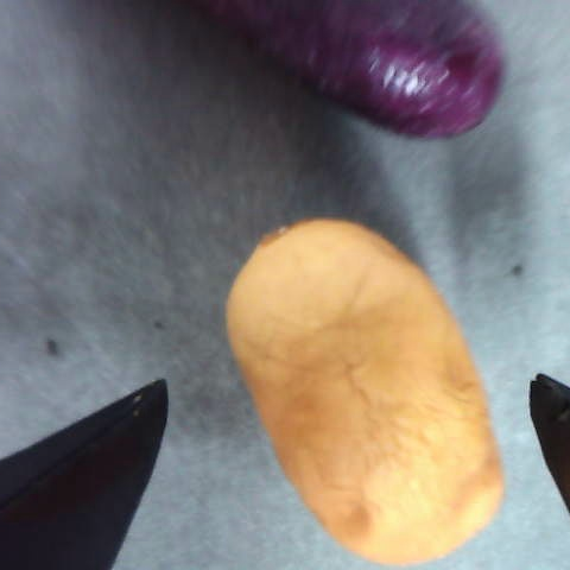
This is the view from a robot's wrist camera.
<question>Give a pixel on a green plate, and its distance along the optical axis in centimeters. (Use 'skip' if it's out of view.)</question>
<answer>skip</answer>
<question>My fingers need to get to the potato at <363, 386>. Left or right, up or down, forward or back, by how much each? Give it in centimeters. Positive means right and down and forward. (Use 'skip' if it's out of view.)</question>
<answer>[+0.3, -0.9, -1.1]</answer>
